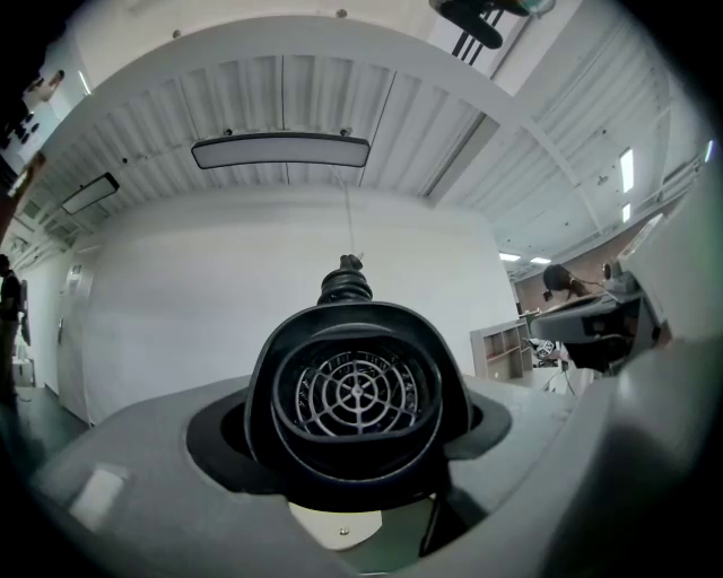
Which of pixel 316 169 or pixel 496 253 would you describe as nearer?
pixel 316 169

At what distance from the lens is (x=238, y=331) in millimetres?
1079

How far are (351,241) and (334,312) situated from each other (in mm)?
1515

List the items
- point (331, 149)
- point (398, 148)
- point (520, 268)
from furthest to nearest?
point (520, 268) > point (398, 148) > point (331, 149)

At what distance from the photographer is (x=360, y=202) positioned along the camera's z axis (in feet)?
5.72

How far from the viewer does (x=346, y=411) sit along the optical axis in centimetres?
7.8

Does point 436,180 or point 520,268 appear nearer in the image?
point 436,180

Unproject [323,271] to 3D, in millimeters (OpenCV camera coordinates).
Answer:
(-308, -126, 1377)

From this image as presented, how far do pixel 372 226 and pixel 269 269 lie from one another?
103.8cm

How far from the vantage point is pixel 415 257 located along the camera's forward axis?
161.4 cm

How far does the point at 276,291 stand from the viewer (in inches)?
48.84

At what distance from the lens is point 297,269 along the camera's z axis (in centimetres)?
134.1

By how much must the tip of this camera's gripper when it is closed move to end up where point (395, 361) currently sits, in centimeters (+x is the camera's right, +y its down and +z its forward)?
(1.1, -1.2, -2.2)

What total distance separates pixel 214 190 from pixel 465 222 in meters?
3.01

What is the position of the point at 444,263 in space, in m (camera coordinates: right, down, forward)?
(0.874, -0.244, 1.676)

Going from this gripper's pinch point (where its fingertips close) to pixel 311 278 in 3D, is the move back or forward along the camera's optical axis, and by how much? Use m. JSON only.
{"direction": "forward", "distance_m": 1.226}

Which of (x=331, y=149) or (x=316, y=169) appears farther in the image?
(x=316, y=169)

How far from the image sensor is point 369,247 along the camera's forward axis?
5.076ft

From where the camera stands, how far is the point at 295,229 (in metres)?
1.47

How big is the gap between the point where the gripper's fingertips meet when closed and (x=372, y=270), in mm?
1373

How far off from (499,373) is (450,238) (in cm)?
155.3

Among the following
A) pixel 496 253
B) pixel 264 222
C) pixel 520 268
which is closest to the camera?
pixel 264 222

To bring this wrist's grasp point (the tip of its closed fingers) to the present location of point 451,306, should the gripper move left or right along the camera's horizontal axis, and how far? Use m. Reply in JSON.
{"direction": "right", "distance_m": 0.849}

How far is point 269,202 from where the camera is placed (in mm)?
1534

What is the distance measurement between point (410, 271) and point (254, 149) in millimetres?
1584

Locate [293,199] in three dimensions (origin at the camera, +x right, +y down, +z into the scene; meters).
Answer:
(-0.708, -0.915, 1.599)

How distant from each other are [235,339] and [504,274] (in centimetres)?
298.2
